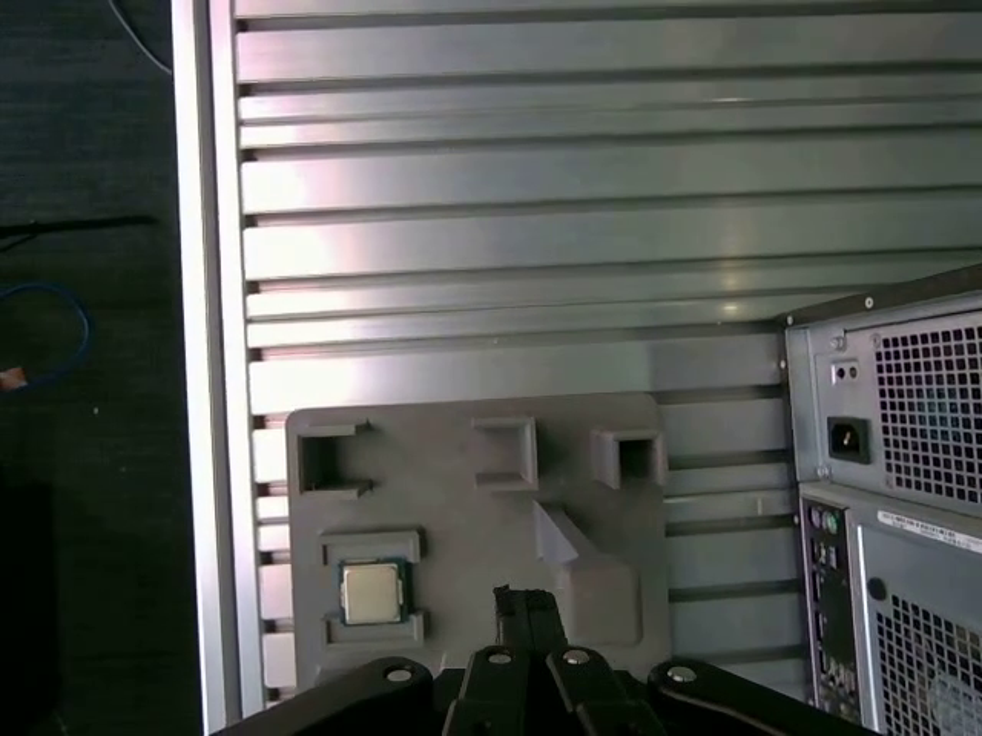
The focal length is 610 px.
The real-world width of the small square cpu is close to 4 cm.
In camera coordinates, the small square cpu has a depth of 34 cm.
